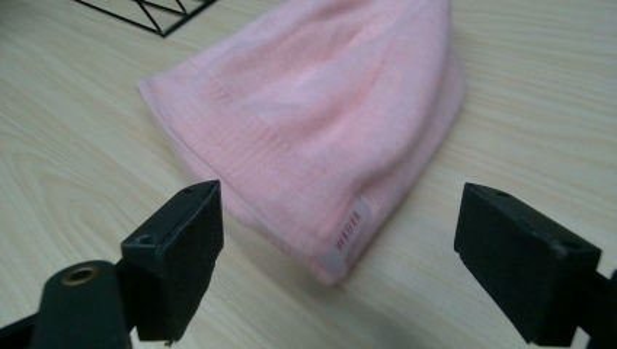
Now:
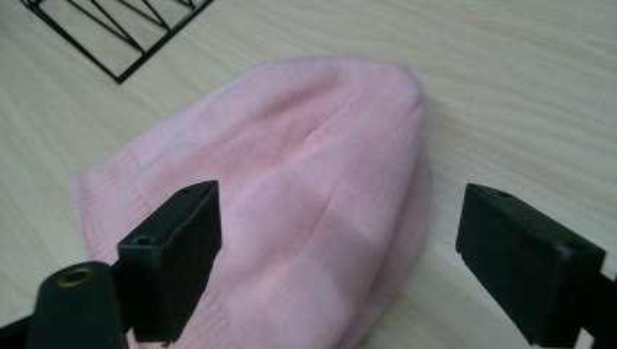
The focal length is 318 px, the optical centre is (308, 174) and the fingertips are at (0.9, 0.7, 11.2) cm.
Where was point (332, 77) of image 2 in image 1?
out of view
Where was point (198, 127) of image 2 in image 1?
[258, 32]
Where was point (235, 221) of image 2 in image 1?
[298, 93]
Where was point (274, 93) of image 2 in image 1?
[325, 0]
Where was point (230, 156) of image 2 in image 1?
[288, 52]
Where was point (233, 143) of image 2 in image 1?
[291, 39]
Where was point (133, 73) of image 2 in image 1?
[175, 30]
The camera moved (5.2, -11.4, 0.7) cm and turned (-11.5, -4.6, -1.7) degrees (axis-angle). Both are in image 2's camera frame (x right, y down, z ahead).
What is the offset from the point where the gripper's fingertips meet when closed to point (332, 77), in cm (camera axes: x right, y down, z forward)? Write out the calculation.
Same point in image 1: out of view, so can't triangulate
Estimated depth ≈ 18.7 cm
Right of the camera = (x − centre x) × depth ÷ focal length = (332 − 308) × 18.7 ÷ 318 = 1.4 cm
Down from the camera = (y − centre y) × depth ÷ focal length = (77 − 174) × 18.7 ÷ 318 = -5.7 cm
From the fingertips = (right, down, depth) − fingertips = (1.4, -5.7, 18.7) − (0.9, 0.7, 11.2) = (0.5, -6.4, 7.5) cm
If I closed now, would that point be between the fingertips? no
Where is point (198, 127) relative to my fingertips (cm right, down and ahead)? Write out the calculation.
Same point in image 1: (258, 32)
Lens distortion: small
With the camera's turn undone = (258, 32) rotated by (11.5, 4.6, 1.7) degrees = (285, -53)
Shift in y = -53 − 127 = -180 px
Pixels from centre = -53 − 174 = -227 px
Depth = (focal length × move down − pixels from centre × move ahead) ÷ shift = (318 × (-11.4) − (-227) × 0.7) ÷ (-180) = (-3625.2 − (-158.9)) ÷ (-180) = -3466.3 ÷ (-180) = 19.3 cm
Right of the camera = (x − centre x) × depth ÷ focal length = (198 − 308) × 19.3 ÷ 318 = -6.7 cm
Down from the camera = (y − centre y) × depth ÷ focal length = (127 − 174) × 19.3 ÷ 318 = -2.9 cm
From the fingertips = (right, down, depth) − fingertips = (-6.7, -2.9, 19.3) − (0.9, 0.7, 11.2) = (-7.6, -3.6, 8.1) cm
If I closed now, would that point be between the fingertips? no
